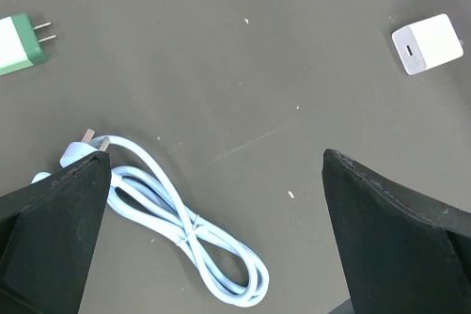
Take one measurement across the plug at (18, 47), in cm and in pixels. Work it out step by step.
Physical size ~ 4.4 cm
Edges: (9, 17), (25, 67)
Apparent size = sqrt((25 - 9)**2 + (67 - 17)**2) = 52 px
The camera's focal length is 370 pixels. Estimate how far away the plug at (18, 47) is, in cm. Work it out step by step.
Distance = focal length * physical size / apparent size = 370 * 4.4 / 52 = 31.3 cm
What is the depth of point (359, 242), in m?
0.108
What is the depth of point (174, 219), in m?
0.313
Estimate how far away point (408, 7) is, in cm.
44.3
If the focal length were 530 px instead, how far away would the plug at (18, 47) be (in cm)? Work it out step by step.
Distance = focal length * physical size / apparent size = 530 * 4.4 / 52 = 44.8 cm
